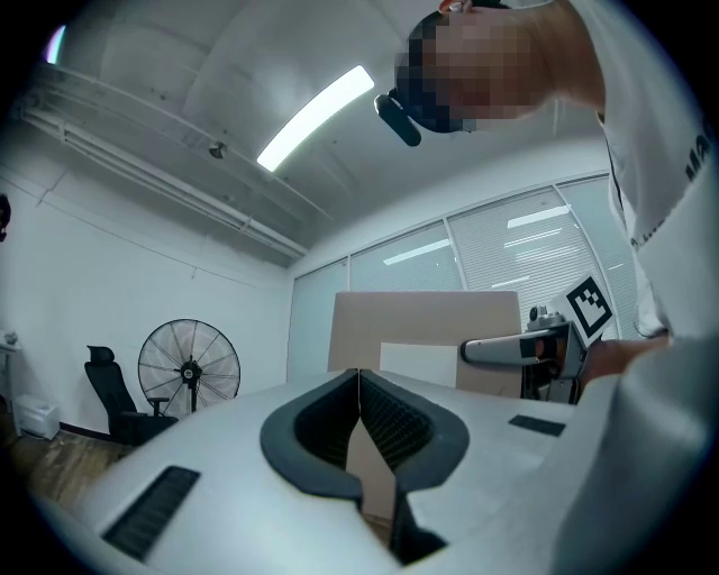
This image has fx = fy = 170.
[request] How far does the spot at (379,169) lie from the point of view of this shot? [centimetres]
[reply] 229.7 cm
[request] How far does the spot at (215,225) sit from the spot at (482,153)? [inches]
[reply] 146.6 in
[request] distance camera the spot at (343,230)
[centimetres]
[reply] 234.1 cm
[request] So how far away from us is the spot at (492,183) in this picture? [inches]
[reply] 50.9 in
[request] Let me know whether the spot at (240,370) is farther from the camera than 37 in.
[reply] yes
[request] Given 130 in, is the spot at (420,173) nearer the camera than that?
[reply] yes
